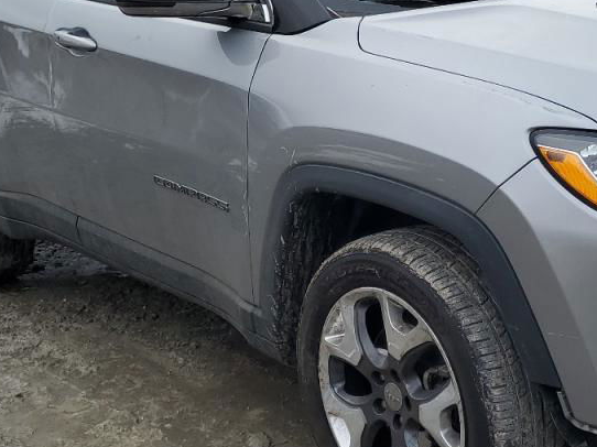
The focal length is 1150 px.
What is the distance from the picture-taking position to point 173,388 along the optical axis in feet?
13.7

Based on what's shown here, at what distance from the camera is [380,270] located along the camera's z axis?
2.80m

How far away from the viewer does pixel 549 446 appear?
268 centimetres

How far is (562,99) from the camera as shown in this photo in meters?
2.45

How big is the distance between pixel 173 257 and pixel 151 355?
0.93 meters

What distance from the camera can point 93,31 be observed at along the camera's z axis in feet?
12.6

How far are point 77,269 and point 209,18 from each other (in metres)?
2.63

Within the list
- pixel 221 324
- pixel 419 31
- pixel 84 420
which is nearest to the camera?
pixel 419 31

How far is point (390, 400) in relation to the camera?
295 cm

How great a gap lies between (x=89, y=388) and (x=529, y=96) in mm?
2304

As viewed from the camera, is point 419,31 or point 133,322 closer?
point 419,31

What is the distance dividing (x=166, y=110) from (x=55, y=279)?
7.29ft

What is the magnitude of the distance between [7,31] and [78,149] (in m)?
0.69

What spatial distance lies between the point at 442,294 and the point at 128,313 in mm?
2564

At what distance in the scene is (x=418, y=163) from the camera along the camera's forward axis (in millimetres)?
2658

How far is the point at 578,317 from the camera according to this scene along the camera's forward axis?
2.40m

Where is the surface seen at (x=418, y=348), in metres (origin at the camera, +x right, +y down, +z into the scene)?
(0.29, 0.31, 2.82)

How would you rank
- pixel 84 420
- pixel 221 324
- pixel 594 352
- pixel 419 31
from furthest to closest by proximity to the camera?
pixel 221 324 > pixel 84 420 > pixel 419 31 > pixel 594 352

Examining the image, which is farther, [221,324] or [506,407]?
[221,324]

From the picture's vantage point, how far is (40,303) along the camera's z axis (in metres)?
5.17

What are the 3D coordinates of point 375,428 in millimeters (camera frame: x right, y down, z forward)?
(204, 542, 3056)

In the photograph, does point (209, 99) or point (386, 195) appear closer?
point (386, 195)

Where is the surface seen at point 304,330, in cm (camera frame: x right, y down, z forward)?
(2, 29, 313)
